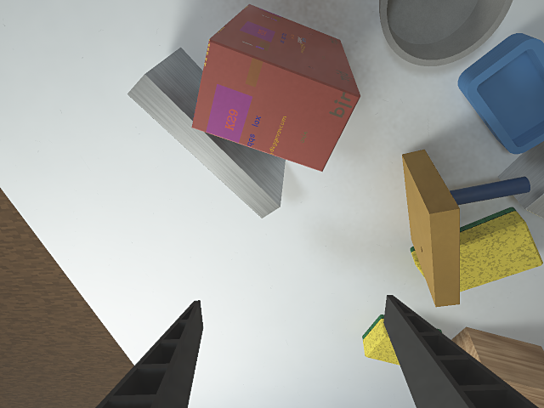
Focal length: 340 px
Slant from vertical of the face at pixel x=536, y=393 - 89°
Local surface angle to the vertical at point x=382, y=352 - 90°
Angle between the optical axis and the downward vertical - 37°
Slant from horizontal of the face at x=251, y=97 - 0°
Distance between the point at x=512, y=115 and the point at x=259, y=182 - 22 centimetres
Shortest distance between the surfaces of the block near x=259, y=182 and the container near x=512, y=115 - 16 centimetres
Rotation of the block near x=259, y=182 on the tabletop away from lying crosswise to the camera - 49°
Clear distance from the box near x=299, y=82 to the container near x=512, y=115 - 10 centimetres
